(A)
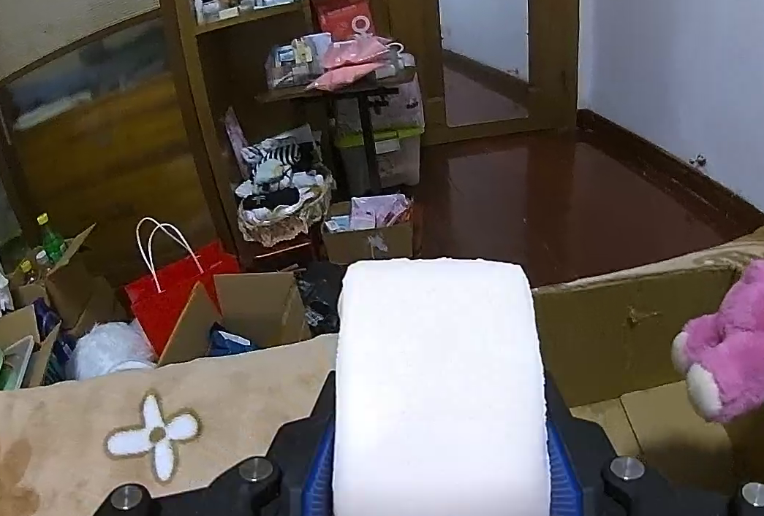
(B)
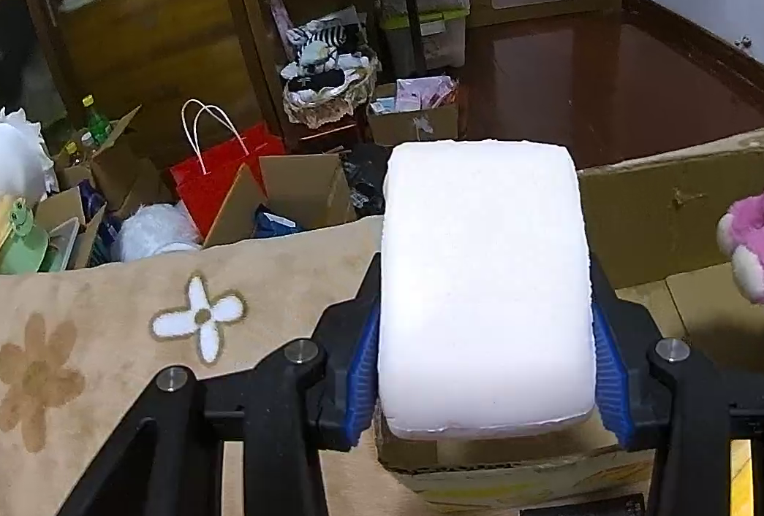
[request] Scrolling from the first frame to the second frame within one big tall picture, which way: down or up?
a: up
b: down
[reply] b
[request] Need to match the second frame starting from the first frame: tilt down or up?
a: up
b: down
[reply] b
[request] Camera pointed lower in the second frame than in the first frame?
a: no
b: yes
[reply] b
